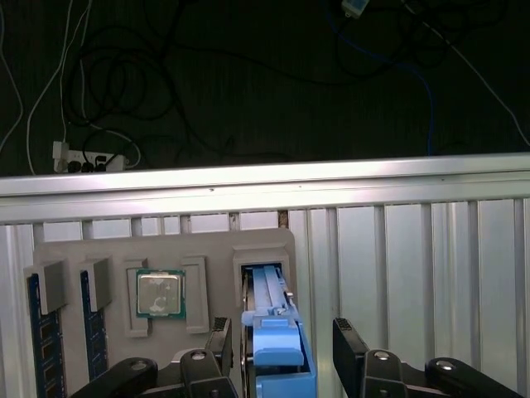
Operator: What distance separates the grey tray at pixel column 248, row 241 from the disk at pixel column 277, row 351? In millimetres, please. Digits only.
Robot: 154
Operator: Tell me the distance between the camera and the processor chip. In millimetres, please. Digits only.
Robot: 247
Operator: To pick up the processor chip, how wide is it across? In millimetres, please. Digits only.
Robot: 37
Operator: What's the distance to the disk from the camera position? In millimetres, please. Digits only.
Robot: 108
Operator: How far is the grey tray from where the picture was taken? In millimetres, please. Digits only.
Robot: 261
